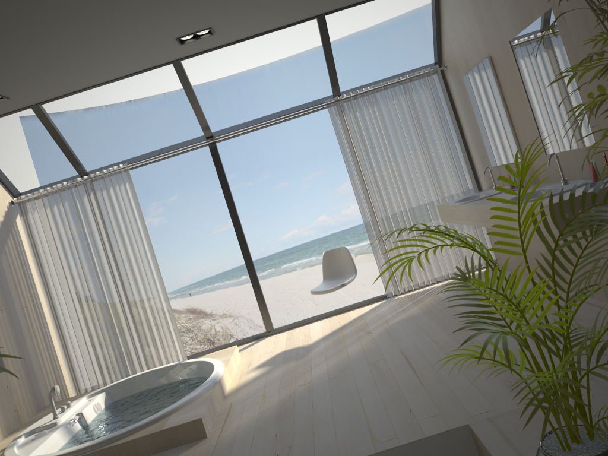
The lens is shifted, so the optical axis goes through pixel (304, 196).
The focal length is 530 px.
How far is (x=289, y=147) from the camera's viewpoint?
15684 millimetres

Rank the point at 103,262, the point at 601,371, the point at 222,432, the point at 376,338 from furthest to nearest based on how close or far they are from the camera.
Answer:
the point at 103,262 > the point at 376,338 > the point at 222,432 > the point at 601,371

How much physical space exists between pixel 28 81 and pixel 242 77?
11.8 metres

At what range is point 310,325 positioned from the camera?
5251 mm

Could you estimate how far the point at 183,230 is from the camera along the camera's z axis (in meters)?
15.1

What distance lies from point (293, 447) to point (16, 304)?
11.1 ft

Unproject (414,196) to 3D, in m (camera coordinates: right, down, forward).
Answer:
(1.10, 0.00, 5.26)

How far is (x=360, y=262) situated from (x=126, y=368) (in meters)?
10.9

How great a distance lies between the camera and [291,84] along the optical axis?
15.7 meters

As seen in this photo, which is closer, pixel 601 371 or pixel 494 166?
pixel 601 371

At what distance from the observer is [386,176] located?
529 centimetres

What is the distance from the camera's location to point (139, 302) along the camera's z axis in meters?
5.27

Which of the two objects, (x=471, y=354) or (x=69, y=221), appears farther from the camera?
(x=69, y=221)

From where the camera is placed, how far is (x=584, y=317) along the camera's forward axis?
3181 millimetres

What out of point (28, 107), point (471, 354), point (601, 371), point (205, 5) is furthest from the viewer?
point (28, 107)

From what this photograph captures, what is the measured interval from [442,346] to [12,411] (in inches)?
137

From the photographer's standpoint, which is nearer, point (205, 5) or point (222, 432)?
point (222, 432)

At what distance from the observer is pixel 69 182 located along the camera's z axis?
5.28m

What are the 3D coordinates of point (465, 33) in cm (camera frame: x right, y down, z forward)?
(139, -140, 453)

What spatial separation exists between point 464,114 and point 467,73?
1.89 ft

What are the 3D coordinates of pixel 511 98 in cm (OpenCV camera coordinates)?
(160, -75, 405)

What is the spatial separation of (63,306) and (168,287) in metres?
9.74

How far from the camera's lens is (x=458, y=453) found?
2354 millimetres
